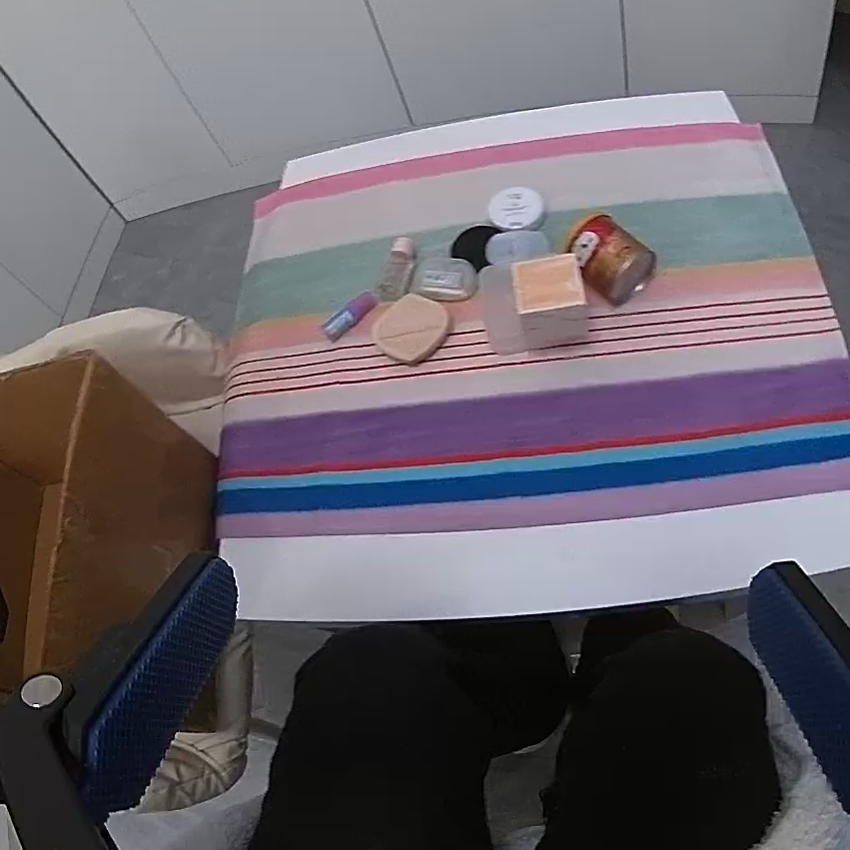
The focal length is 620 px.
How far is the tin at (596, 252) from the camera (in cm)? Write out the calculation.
True size ≈ 8.0 cm
Edges: (569, 230), (643, 289)
Size in pixels = √((643 − 569)² + (289 − 230)²) = 95 px
Distance from the camera = focal length × true size ÷ size in pixels = 620 × 8.0 ÷ 95 = 52.2 cm
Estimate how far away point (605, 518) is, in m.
0.446
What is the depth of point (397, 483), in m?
0.490
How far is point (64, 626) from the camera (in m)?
0.322
